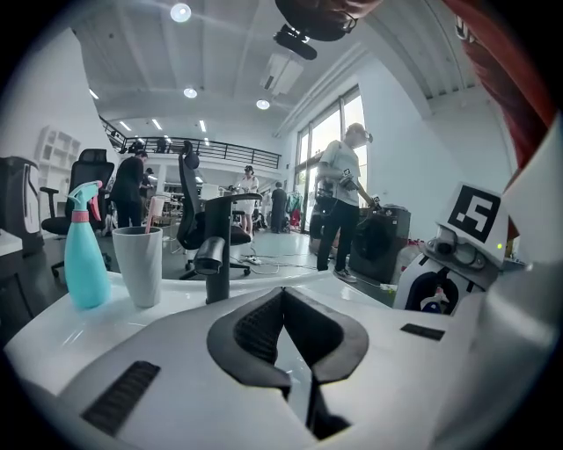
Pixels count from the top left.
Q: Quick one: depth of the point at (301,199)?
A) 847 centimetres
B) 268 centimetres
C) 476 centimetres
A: C
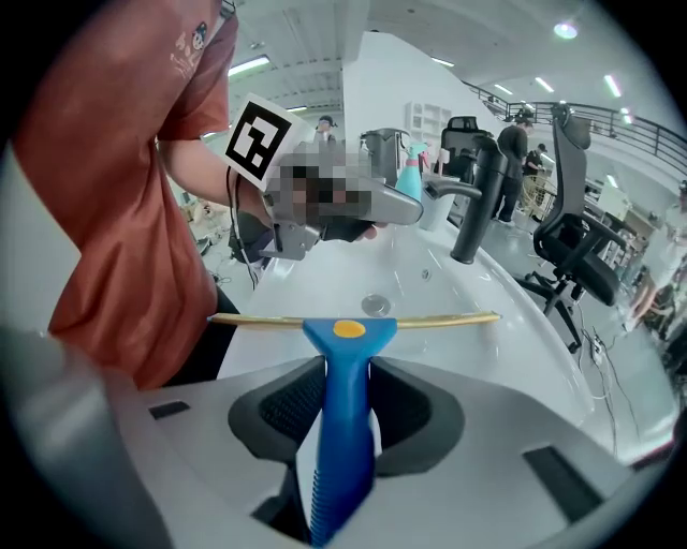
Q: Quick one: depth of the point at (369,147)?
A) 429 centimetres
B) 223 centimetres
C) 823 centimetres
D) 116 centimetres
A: B
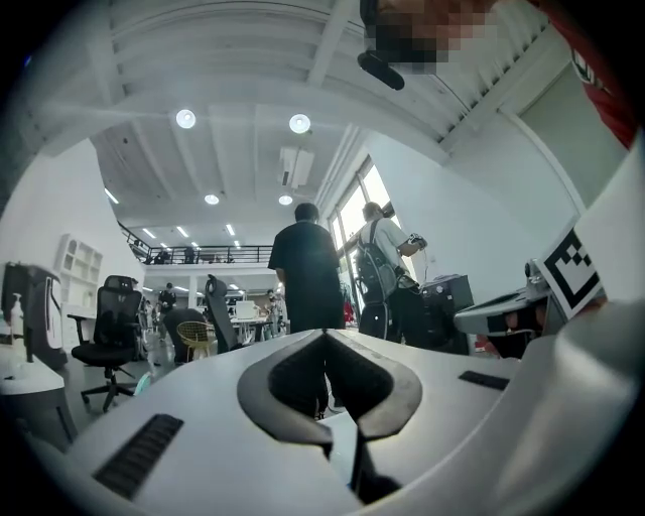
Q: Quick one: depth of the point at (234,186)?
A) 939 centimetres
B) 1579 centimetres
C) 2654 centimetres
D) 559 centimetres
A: D
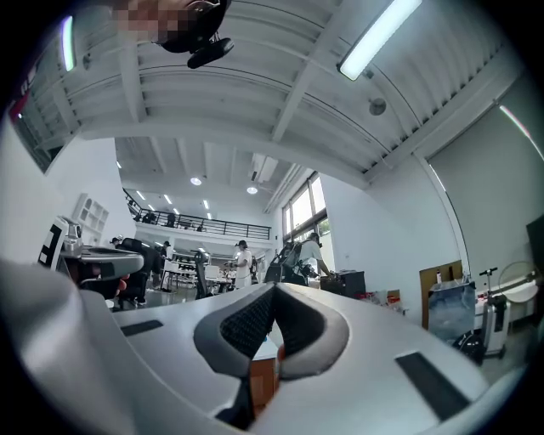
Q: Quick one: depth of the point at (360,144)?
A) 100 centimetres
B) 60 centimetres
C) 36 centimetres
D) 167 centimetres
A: D
